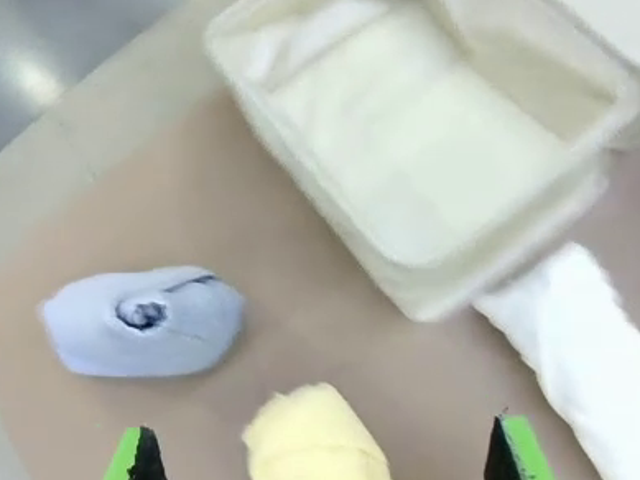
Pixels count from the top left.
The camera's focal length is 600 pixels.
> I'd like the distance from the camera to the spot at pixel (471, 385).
46.3 centimeters.
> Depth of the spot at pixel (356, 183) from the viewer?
52.6 centimeters.
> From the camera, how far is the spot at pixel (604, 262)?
47.1 centimeters.
